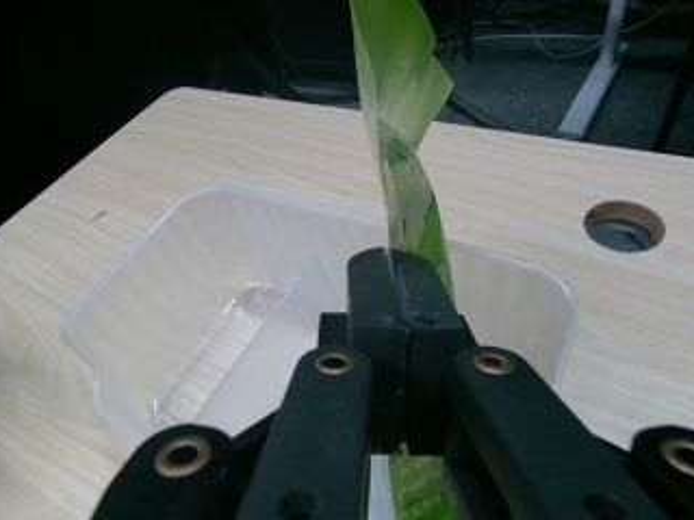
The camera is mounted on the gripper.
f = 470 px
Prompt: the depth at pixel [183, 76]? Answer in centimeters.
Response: I'd say 127 centimeters.

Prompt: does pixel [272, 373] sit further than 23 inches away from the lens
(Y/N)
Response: N.

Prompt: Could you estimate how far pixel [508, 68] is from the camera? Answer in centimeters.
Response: The depth is 158 centimeters.

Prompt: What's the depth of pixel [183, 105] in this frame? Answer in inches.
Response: 23 inches from the camera.

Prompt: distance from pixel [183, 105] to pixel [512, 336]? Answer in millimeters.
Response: About 497 millimeters, straight-line.

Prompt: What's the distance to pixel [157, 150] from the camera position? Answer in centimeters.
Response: About 52 centimeters.

